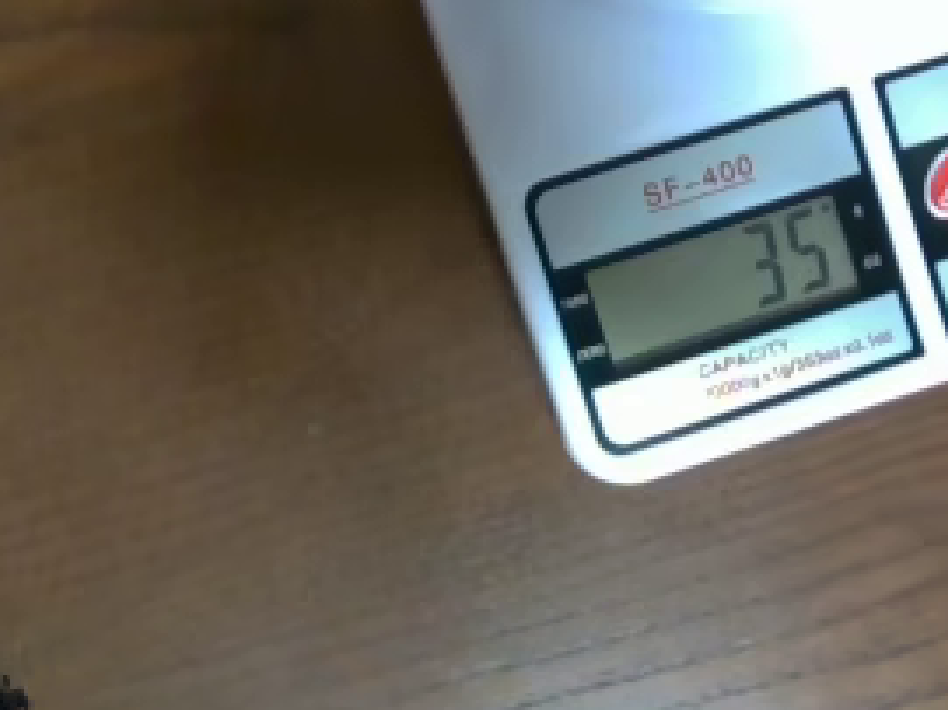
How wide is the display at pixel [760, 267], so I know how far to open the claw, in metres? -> 0.020 m
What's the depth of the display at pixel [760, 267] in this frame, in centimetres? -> 22.3 cm
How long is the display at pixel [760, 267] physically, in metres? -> 0.051 m
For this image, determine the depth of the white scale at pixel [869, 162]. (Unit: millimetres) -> 224 mm
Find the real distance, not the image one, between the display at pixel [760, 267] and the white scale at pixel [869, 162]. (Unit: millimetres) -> 30 mm
